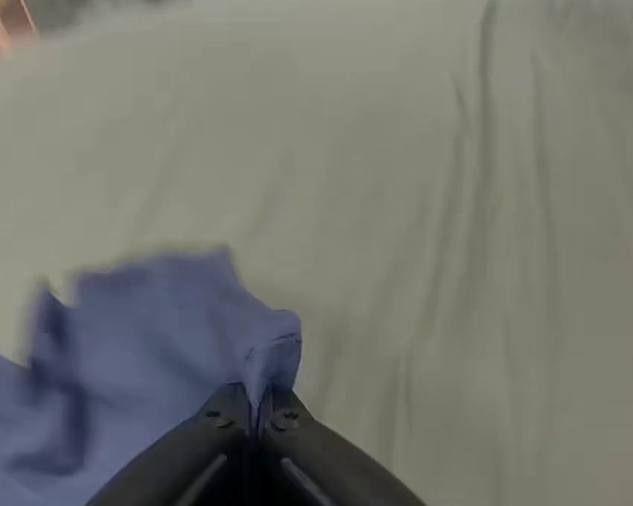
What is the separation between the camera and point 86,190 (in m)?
0.330

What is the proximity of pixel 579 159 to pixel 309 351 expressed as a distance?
0.262m

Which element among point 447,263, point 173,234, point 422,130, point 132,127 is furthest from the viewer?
point 132,127

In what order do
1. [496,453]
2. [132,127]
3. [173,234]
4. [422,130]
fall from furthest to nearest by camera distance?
[132,127] > [422,130] > [173,234] > [496,453]

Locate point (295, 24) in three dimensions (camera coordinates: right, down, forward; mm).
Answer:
(-21, -308, 517)

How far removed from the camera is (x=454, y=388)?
8.17 inches

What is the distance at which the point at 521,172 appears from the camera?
298 millimetres

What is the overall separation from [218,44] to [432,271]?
0.425 meters

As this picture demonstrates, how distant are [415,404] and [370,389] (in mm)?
24

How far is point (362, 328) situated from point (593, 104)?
0.329m

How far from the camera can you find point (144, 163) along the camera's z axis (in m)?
0.347

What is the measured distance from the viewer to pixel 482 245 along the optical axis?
262 mm

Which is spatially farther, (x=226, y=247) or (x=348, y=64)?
(x=348, y=64)

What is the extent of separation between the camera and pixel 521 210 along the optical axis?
0.905 feet

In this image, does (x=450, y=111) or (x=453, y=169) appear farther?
(x=450, y=111)

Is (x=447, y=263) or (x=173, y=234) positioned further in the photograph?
(x=173, y=234)

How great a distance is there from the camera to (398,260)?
260mm

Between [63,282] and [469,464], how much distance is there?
27.9 cm

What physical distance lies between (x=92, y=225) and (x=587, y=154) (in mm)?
408

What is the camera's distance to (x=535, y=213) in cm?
27.3

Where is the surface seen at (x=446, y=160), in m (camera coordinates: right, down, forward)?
(0.101, -0.069, 0.314)

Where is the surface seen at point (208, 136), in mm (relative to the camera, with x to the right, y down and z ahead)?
(-96, -104, 361)

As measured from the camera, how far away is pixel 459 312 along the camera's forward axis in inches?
9.20
